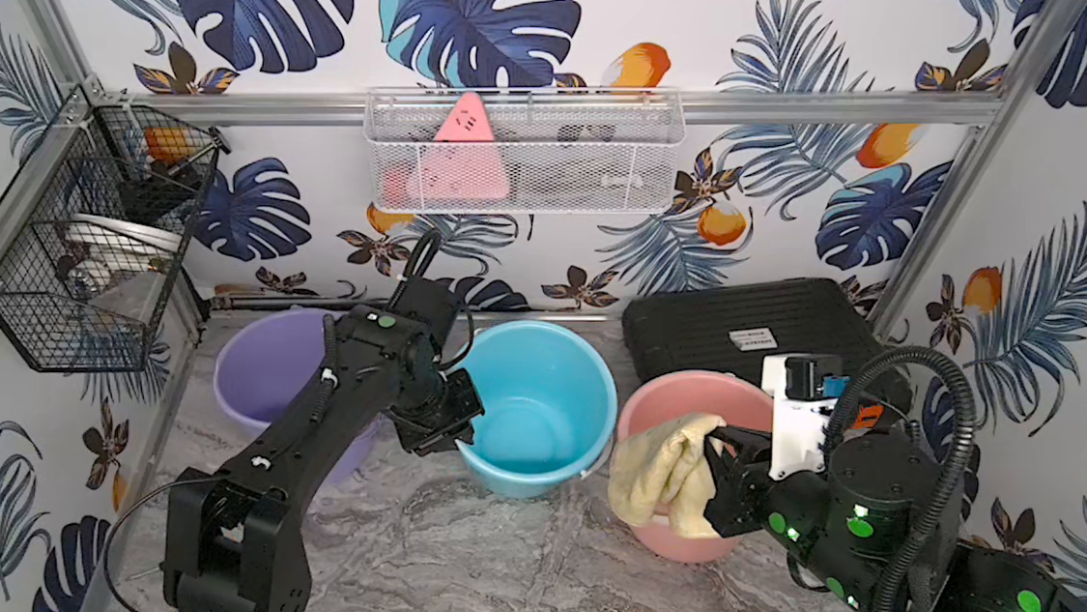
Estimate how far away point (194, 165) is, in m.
0.956
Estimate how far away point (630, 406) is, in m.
0.893
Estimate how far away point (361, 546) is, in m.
0.972
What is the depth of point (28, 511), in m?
0.851
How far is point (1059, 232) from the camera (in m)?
0.870
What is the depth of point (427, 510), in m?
1.010
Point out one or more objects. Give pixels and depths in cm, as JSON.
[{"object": "black wire basket", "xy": [72, 269], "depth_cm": 85.5}, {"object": "pink triangular item", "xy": [461, 169], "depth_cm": 89.0}]
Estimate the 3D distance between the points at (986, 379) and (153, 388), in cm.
124.6
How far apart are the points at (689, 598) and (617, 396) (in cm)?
28.1
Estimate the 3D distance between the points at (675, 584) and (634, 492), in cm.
32.9
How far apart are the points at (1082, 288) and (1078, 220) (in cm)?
8.0
